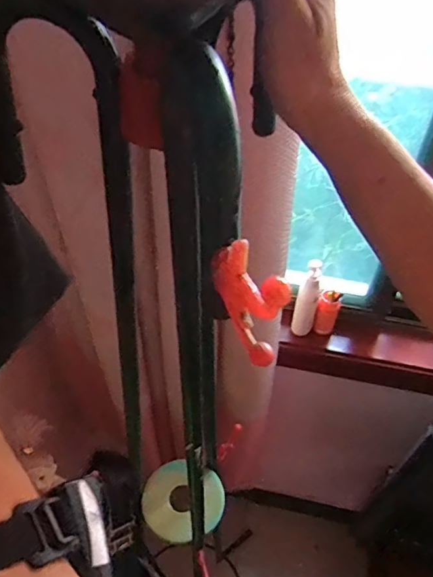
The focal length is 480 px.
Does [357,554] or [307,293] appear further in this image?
[357,554]

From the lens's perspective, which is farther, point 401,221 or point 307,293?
point 307,293

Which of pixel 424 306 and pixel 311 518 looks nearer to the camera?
pixel 424 306

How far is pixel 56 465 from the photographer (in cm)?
98.4

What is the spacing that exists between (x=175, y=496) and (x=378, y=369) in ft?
1.93

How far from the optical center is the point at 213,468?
0.77 metres

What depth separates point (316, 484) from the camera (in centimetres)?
171.6

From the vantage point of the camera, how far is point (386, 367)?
3.617 feet

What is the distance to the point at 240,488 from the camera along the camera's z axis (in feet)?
5.98

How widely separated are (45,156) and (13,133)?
393 millimetres

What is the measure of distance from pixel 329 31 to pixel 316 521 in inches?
74.61

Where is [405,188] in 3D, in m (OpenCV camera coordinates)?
(0.117, -0.062, 0.302)

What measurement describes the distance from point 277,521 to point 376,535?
73.0cm

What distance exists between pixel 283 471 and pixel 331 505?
9.18 inches

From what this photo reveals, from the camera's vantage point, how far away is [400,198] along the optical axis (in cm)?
30.5

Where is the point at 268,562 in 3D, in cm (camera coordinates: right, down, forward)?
(19.5, 103.4, 176.1)

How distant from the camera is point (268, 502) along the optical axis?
186.3cm

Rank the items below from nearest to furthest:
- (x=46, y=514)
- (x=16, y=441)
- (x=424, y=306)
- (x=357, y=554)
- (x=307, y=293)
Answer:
(x=46, y=514) → (x=424, y=306) → (x=16, y=441) → (x=307, y=293) → (x=357, y=554)

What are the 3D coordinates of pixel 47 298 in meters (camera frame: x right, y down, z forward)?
(-0.138, 0.009, 0.399)

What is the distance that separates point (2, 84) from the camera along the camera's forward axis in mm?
301

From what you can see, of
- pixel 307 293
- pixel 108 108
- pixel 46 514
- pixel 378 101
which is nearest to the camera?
pixel 46 514

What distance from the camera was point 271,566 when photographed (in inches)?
69.06

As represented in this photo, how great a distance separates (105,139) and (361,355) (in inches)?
36.96
